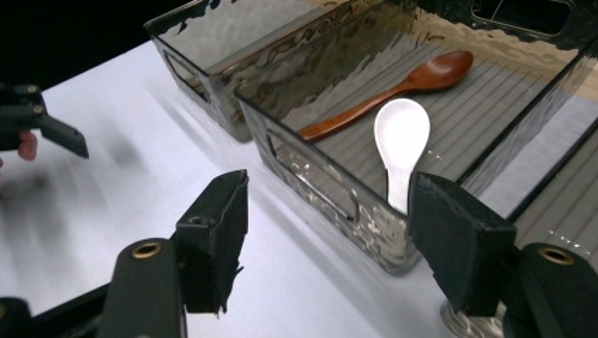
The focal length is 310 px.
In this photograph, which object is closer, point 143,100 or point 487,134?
point 487,134

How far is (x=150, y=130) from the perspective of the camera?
0.328 metres

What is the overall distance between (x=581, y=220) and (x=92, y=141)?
433mm

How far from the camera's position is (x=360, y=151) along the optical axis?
0.854 feet

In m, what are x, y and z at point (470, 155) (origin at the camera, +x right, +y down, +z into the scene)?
(0.136, -0.012, 0.240)

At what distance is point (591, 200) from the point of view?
0.200 metres

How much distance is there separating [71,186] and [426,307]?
1.057 feet

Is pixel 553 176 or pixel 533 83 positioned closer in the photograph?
pixel 553 176

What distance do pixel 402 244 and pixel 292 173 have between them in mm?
93

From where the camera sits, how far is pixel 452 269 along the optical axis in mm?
77

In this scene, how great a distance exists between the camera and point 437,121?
0.877 feet

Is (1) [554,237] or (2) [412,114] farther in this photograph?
(2) [412,114]

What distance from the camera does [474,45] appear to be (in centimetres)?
31.7

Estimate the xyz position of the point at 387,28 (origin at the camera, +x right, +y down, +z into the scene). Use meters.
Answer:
(0.086, -0.136, 0.293)

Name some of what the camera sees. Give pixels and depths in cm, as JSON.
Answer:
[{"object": "white spoon", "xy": [401, 131], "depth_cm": 24.3}, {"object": "brown wooden spoon", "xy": [395, 88], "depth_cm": 28.5}]

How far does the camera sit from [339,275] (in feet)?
0.651

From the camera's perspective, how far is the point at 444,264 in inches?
3.16

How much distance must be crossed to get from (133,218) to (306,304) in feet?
0.538
